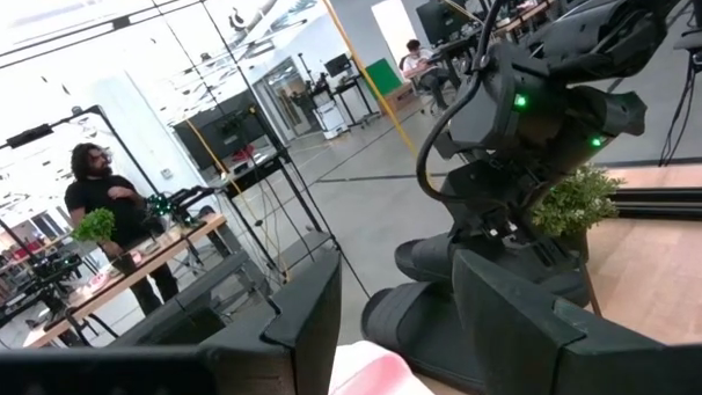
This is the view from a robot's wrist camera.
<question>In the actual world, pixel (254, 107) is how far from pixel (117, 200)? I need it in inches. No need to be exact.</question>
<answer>44</answer>
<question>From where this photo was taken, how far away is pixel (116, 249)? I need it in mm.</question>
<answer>2372</answer>
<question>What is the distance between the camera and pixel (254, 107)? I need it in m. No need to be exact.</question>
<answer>2.81</answer>
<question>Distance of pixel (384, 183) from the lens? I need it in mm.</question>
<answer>4030</answer>
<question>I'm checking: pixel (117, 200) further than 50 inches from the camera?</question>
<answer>yes</answer>
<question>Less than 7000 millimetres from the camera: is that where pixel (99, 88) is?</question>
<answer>yes</answer>
